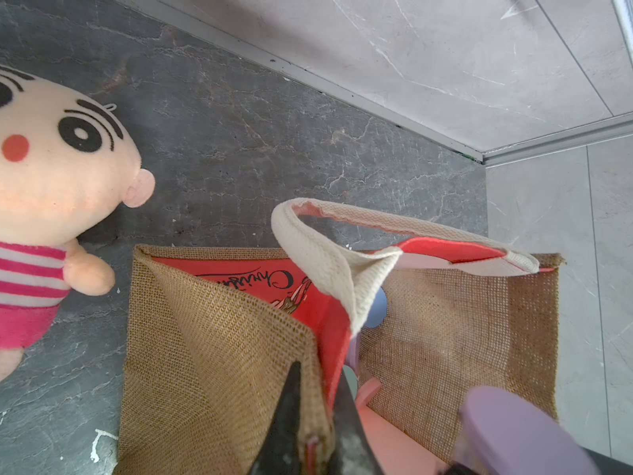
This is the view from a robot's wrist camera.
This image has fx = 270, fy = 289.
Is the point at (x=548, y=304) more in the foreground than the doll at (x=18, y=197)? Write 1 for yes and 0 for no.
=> 0
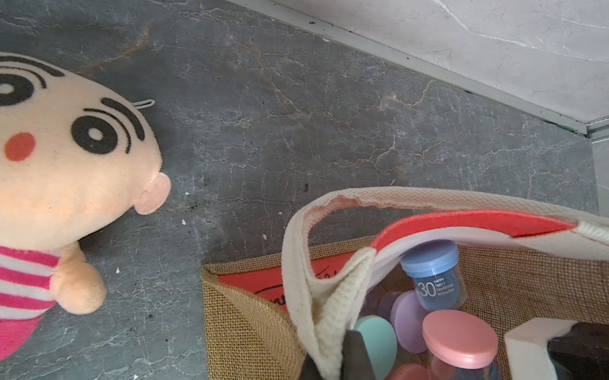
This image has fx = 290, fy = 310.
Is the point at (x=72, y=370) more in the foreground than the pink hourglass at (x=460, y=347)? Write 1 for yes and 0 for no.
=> 0
